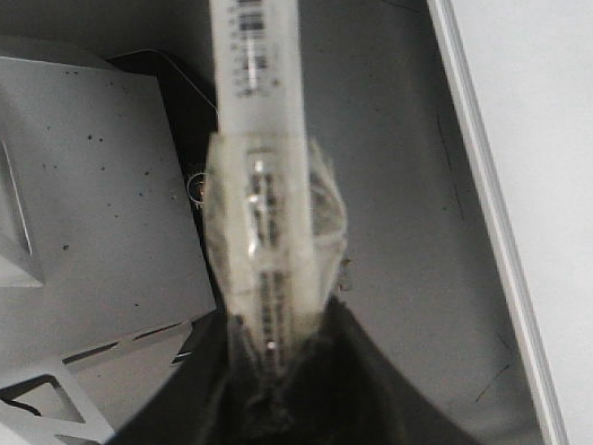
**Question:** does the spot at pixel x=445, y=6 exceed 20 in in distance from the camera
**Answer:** No

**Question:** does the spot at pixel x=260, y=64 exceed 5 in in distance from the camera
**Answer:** No

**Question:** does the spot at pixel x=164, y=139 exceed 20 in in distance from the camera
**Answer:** Yes

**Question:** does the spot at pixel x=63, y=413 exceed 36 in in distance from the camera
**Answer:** No

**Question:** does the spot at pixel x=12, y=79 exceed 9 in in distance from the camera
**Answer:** Yes

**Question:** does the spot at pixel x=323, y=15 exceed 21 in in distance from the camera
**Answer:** Yes

